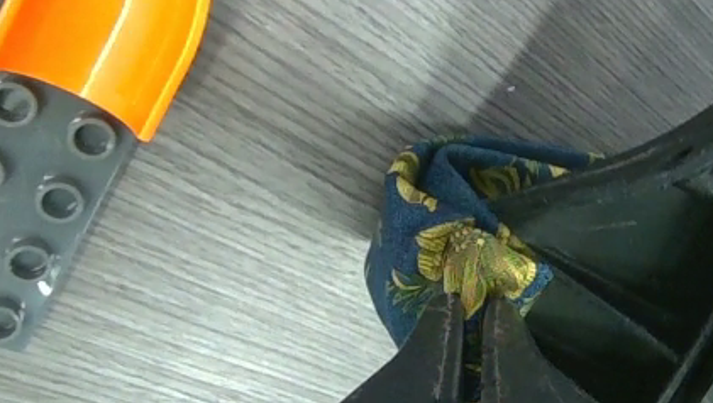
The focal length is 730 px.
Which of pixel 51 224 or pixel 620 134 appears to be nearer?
pixel 51 224

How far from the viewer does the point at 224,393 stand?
213mm

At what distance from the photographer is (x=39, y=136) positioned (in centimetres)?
16.6

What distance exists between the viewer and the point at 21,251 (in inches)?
6.83

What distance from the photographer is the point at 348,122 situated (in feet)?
0.634

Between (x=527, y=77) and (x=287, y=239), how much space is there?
3.14 inches

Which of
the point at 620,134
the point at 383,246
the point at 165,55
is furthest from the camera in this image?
the point at 620,134

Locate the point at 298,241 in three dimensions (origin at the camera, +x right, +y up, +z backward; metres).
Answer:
(-0.015, -0.011, -0.202)

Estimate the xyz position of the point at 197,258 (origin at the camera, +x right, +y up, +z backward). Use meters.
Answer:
(-0.040, -0.015, -0.197)

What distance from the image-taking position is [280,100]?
187 millimetres

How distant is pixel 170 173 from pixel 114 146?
2.0 centimetres

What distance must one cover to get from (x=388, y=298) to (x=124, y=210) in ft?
0.227

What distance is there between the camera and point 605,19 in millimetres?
201

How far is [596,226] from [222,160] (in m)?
0.093

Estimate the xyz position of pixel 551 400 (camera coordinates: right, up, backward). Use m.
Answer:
(0.024, -0.024, -0.087)

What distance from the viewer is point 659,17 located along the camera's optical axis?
205 millimetres

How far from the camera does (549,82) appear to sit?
204mm

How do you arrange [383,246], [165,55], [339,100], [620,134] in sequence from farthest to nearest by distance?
[620,134]
[339,100]
[383,246]
[165,55]

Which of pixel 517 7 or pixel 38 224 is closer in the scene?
pixel 38 224

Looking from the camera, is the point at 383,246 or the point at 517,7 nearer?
the point at 383,246

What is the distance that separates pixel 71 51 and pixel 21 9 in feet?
0.041

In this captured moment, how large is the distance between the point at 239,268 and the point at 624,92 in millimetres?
122

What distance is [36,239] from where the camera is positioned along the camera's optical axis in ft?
0.571
